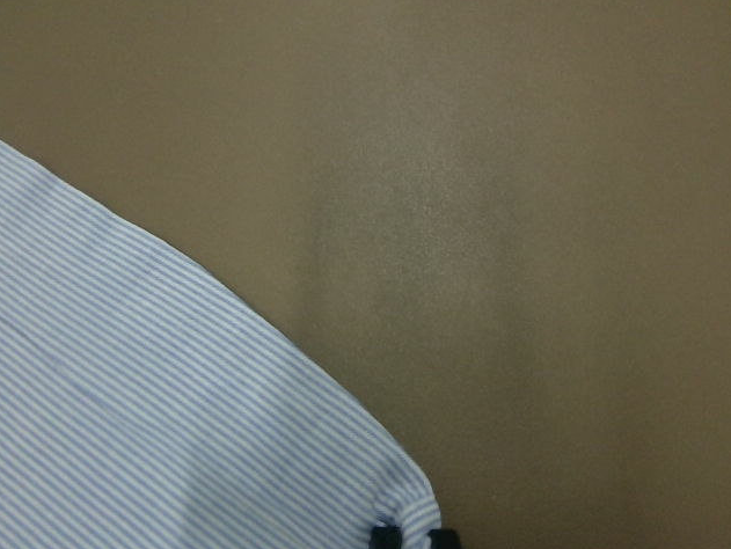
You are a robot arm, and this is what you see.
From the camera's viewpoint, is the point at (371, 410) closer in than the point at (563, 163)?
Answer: Yes
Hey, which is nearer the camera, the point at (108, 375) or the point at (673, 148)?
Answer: The point at (108, 375)
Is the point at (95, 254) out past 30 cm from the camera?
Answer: No
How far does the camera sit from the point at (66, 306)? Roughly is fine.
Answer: 18 cm
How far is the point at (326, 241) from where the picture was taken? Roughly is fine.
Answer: 19 cm
